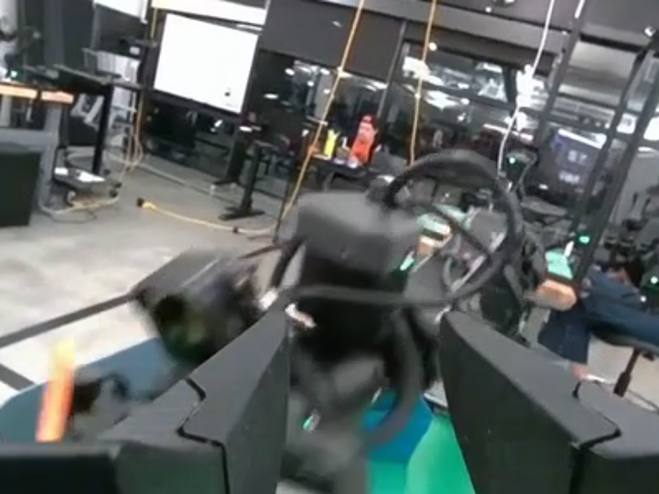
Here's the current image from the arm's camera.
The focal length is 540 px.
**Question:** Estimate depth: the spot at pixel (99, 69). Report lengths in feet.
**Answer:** Around 11.8 feet.

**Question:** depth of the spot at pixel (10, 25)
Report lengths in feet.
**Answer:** Around 11.1 feet.

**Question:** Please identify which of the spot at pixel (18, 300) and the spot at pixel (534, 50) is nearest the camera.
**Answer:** The spot at pixel (18, 300).

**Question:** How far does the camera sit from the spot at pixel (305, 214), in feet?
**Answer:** Around 0.9 feet.

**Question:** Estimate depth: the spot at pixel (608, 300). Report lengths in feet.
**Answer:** Around 7.3 feet.

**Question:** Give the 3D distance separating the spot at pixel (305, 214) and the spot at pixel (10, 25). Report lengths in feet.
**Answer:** Around 13.1 feet.

